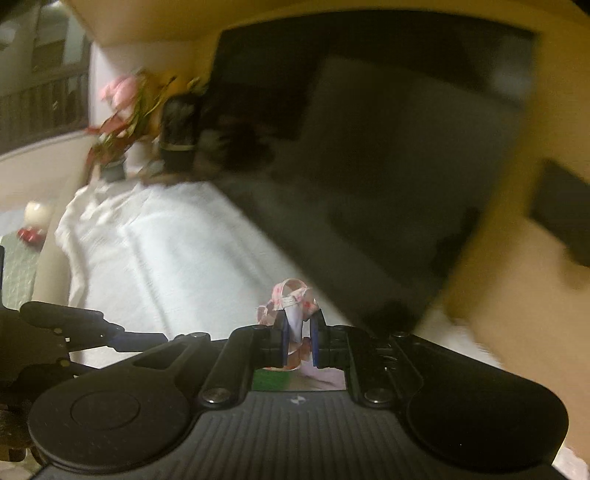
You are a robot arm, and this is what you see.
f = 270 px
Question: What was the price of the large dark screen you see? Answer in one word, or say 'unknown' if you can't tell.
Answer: Unknown

Question: Let me know the depth of point (381, 97). (in millimetres)
Answer: Approximately 279 mm.

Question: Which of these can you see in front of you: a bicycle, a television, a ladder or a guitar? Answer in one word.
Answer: Television

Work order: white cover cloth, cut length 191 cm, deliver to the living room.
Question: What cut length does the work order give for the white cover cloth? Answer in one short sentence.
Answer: The work order gives a cut length of 191 cm.

Question: Check which of point (107, 154) and the point at pixel (181, 129) is farther from the camera.
Answer: The point at pixel (181, 129).

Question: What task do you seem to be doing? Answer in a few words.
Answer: Gripping a small soft item

